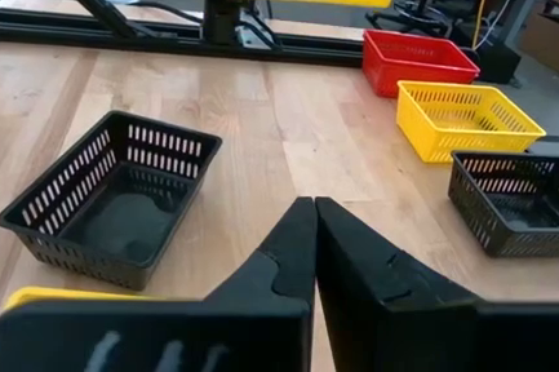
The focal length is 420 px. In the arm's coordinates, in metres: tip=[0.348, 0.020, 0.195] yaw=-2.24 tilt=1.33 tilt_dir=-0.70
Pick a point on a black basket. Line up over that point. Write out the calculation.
Black basket: pixel (96, 216)
Spot straight below the gripper: below the picture
Gap right in the picture ≈ -0.141 m
Gap up in the picture ≈ 0.174 m
Picture right, in the arm's axes = (cos(yaw), sin(yaw)) = (cos(-2.24), sin(-2.24)) = (-0.620, -0.784)
Picture up, in the arm's axes = (-sin(yaw), cos(yaw)) = (0.784, -0.620)
Move = gap right × picture right + gap up × picture up = -0.141 × (-0.620, -0.784) + 0.174 × (0.784, -0.620) = (0.224, 0.003) m
New position = tip + move = (0.348, 0.020) + (0.224, 0.003) = (0.572, 0.023) m
Length of the move = √(0.224² + 0.003²) = 0.224 m
Lined up to begin with (within 0.02 m)? 0.224 ≥ 0.02, so no
